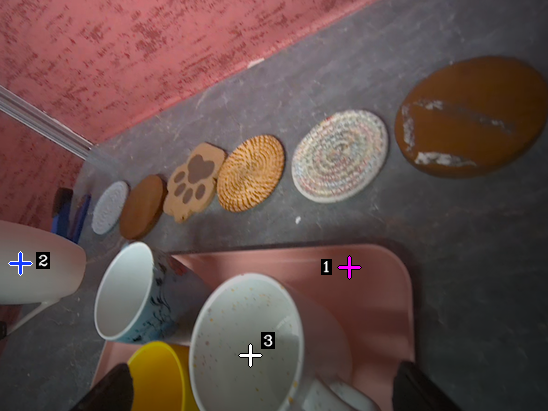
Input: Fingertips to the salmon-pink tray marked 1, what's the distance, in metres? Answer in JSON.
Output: {"value_m": 0.199}
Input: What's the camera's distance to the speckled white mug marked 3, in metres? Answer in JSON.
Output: {"value_m": 0.262}
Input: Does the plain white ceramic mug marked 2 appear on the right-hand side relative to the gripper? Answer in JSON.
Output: {"value": false}
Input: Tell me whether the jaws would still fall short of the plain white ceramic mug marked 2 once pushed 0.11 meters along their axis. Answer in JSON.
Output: {"value": true}
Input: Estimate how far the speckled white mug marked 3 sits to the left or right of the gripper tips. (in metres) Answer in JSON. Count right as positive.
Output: {"right_m": -0.003}
